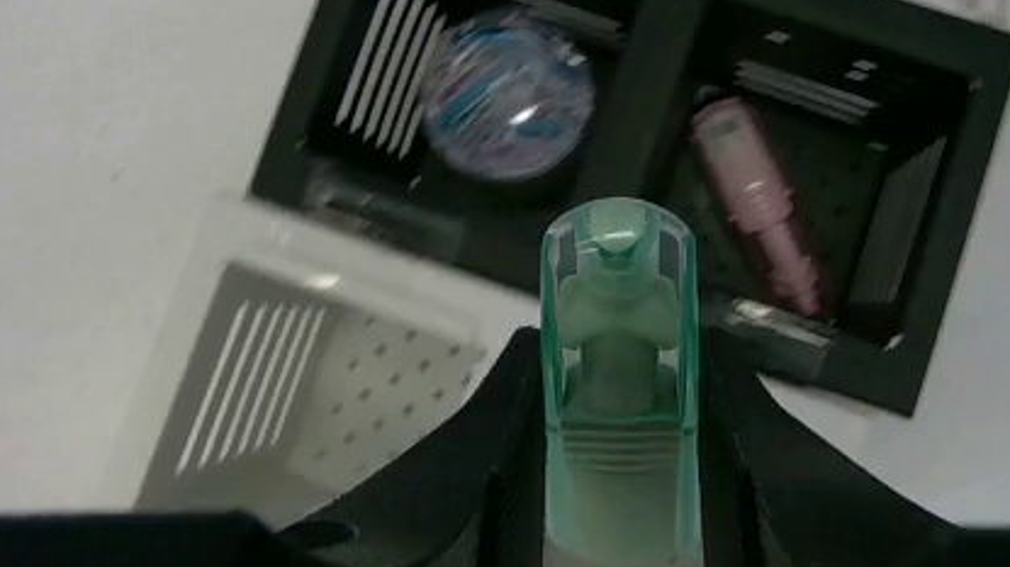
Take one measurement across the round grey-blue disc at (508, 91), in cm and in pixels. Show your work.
Actual span ≈ 5.9 cm
Endpoints: (460, 178), (546, 23)
Apparent span = √((546 − 460)² + (178 − 23)²) = 177 px
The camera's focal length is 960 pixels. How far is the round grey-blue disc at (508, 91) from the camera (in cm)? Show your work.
Distance from the camera = focal length × actual span / apparent span = 960 × 5.9 / 177 = 32.0 cm
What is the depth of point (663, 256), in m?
0.14
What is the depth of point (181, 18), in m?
0.40
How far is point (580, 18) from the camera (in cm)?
30.8
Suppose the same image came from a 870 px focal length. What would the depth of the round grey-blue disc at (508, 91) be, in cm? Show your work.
Distance from the camera = focal length × actual span / apparent span = 870 × 5.9 / 177 = 29.0 cm
